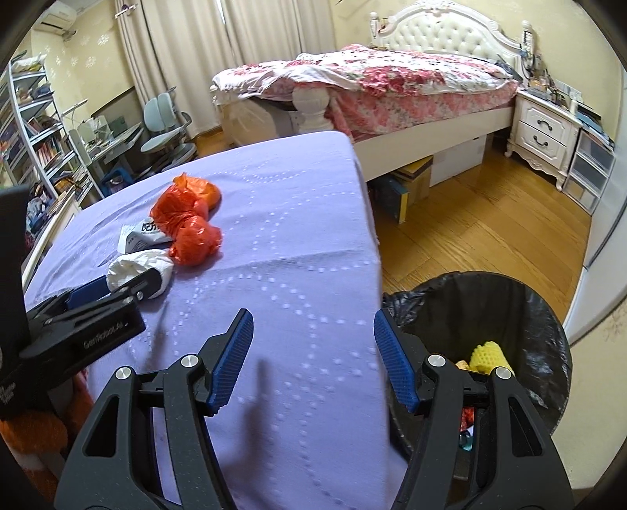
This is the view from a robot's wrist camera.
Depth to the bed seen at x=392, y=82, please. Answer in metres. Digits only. 0.577
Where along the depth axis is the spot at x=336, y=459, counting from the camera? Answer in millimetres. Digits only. 84
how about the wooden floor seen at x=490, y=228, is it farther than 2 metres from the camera No.
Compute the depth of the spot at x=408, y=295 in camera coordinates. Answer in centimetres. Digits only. 26.7
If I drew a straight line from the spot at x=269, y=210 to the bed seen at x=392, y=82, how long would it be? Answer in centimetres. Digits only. 66.1
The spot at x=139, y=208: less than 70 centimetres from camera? Yes.
